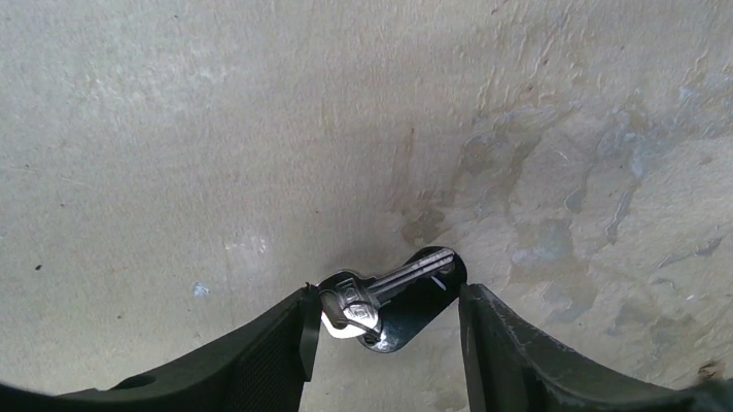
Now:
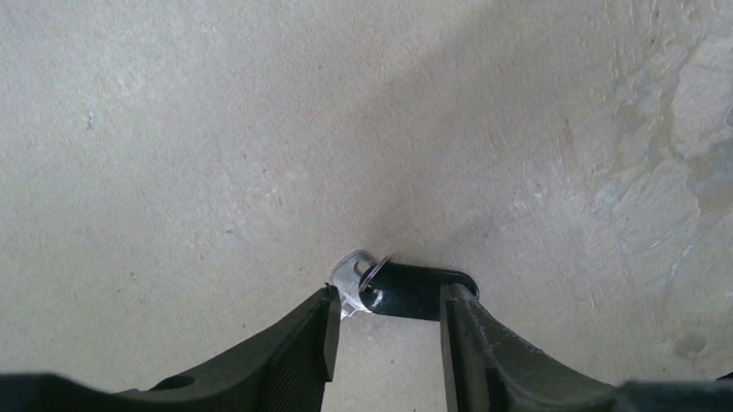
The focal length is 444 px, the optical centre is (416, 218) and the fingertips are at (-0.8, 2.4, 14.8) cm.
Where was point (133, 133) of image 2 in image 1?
out of view
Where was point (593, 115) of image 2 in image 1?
[442, 137]
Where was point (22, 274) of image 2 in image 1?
out of view
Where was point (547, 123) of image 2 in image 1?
[391, 122]
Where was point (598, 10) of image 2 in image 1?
[490, 27]
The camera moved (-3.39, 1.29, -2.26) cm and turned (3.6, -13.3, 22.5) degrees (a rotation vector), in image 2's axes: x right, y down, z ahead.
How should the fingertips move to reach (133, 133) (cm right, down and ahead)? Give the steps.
Match in image 1: out of view, so can't triangulate
Depth: about 16.2 cm
Right of the camera: about -10.5 cm
Down from the camera: about -3.1 cm
Offset = (right, down, depth) - fingertips = (-10.5, -3.1, 16.2) - (-0.8, 2.4, 14.8) = (-9.7, -5.5, 1.4) cm
Would the fingertips close on that exact spot? no
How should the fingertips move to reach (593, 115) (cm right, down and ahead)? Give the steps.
Match in image 1: (442, 137)
Lens distortion: small
Corrected for the turn = (442, 137) rotated by (-3.6, 13.3, -22.5) degrees = (516, 139)
Shift in x = 516 - 593 = -77 px
Pixels from centre = 516 - 416 = 100 px
Depth = (focal length * move right - pixels from centre * move ahead) / shift = (444 * (-3.39) - 100 * (-2.26)) / (-77) = (-1505.16 - (-226)) / (-77) = -1279.16 / (-77) = 16.6 cm
Right of the camera = (x - centre x) * depth / focal length = (593 - 416) * 16.6 / 444 = 6.6 cm
Down from the camera = (y - centre y) * depth / focal length = (115 - 218) * 16.6 / 444 = -3.9 cm
Offset = (right, down, depth) - fingertips = (6.6, -3.9, 16.6) - (-0.8, 2.4, 14.8) = (7.4, -6.3, 1.8) cm
Would the fingertips close on that exact spot? no
